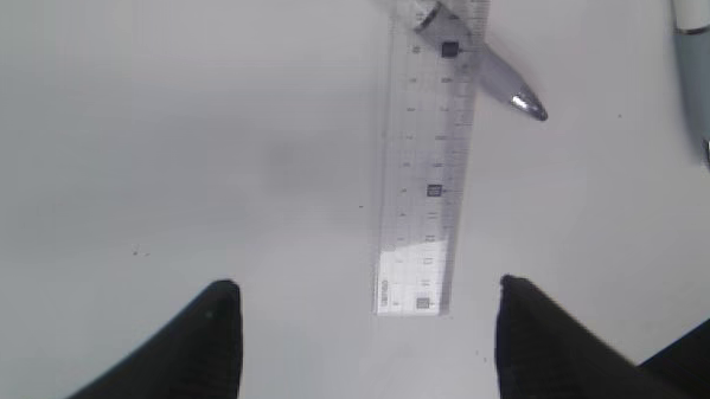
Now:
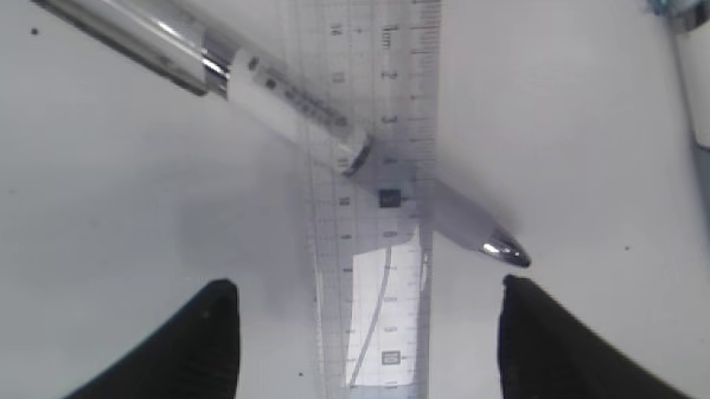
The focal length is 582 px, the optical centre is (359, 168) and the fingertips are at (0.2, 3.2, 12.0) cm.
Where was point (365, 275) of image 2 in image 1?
[423, 115]
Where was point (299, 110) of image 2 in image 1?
out of view
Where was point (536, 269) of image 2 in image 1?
[550, 125]
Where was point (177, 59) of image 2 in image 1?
out of view
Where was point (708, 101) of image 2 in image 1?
out of view
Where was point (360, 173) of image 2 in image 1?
[430, 27]
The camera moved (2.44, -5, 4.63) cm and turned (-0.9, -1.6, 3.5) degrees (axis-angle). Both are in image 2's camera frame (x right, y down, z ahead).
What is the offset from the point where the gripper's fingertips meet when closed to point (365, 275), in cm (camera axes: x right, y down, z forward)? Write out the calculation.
Match in image 1: (423, 115)
Lens distortion: small
With the camera's turn undone = (423, 115) rotated by (0.9, 1.6, -3.5) degrees = (436, 101)
Shift in y = 101 - 275 = -174 px
Pixels from centre = 101 - 168 = -67 px
Depth = (focal length * move down - pixels from centre * move ahead) / shift = (582 * (-5) - (-67) * 4.63) / (-174) = (-2910 - (-310.21)) / (-174) = -2599.79 / (-174) = 14.9 cm
Right of the camera = (x - centre x) * depth / focal length = (365 - 359) * 14.9 / 582 = 0.2 cm
Down from the camera = (y - centre y) * depth / focal length = (275 - 168) * 14.9 / 582 = 2.7 cm
From the fingertips = (right, down, depth) - fingertips = (0.2, 2.7, 14.9) - (0.2, 3.2, 12.0) = (0.0, -0.5, 2.9) cm
Would closing now pinch that exact spot? no
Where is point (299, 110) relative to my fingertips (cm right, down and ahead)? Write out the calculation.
Match in image 1: out of view, so can't triangulate
Depth by eye: about 12.6 cm
Right of the camera = (x - centre x) * depth / focal length = (299 - 359) * 12.6 / 582 = -1.3 cm
Down from the camera = (y - centre y) * depth / focal length = (110 - 168) * 12.6 / 582 = -1.3 cm
From the fingertips = (right, down, depth) - fingertips = (-1.3, -1.3, 12.6) - (0.2, 3.2, 12.0) = (-1.5, -4.5, 0.6) cm
Would closing now pinch that exact spot? no
